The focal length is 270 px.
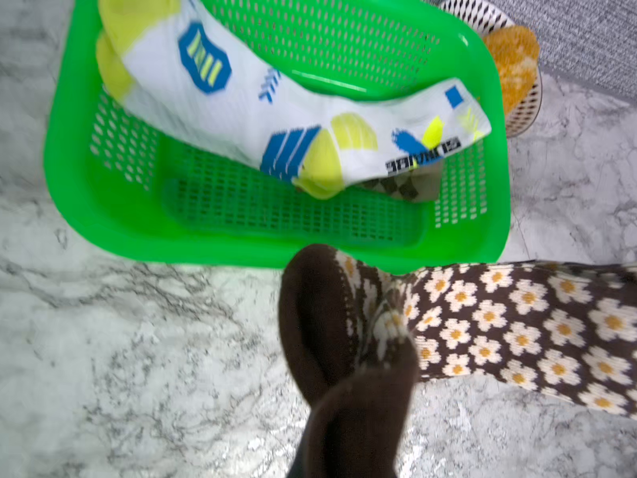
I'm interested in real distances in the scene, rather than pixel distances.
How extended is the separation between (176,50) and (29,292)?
0.729 feet

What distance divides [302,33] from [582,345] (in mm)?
339

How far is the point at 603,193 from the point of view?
437 mm

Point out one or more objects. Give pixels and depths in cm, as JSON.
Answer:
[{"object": "tan-brown diamond check sock", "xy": [409, 186], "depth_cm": 32.7}]

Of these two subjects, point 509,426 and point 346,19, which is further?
point 509,426

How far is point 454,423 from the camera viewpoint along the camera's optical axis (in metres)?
0.31

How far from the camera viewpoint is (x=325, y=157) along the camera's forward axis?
0.827 ft

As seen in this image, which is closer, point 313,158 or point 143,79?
point 143,79

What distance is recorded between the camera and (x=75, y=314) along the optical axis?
244mm

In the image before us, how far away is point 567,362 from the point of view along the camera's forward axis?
12.7cm

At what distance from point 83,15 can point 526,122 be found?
489mm

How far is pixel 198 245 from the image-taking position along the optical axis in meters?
0.19

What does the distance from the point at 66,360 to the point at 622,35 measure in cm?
86.2

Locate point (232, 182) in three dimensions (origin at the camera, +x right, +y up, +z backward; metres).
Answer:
(-0.090, 0.056, -0.290)

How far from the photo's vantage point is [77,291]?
0.809ft

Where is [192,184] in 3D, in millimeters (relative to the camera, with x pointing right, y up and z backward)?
(-126, 51, -280)

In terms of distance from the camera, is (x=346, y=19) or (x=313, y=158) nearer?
(x=313, y=158)

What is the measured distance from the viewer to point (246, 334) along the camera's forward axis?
10.69 inches
